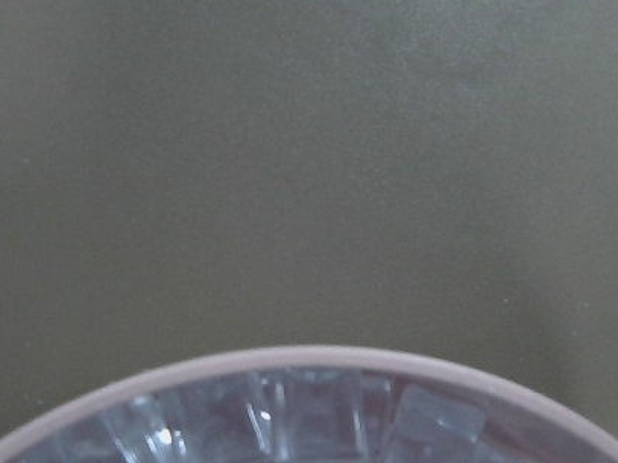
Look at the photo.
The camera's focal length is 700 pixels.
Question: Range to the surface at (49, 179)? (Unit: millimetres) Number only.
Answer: 210

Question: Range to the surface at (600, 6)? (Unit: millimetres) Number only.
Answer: 234

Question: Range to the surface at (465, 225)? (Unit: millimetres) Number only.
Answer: 230

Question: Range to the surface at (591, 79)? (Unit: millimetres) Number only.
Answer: 234

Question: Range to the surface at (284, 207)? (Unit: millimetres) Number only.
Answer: 221

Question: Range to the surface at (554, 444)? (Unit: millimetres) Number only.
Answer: 158

